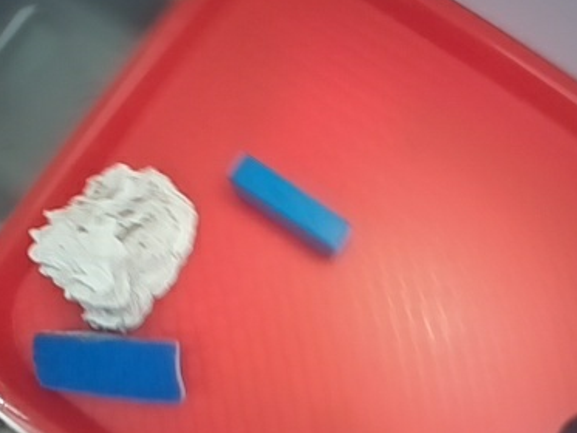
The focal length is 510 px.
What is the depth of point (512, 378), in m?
0.258
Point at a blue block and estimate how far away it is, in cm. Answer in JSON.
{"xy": [257, 183], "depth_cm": 22.9}
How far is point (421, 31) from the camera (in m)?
0.273
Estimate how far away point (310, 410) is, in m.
0.250
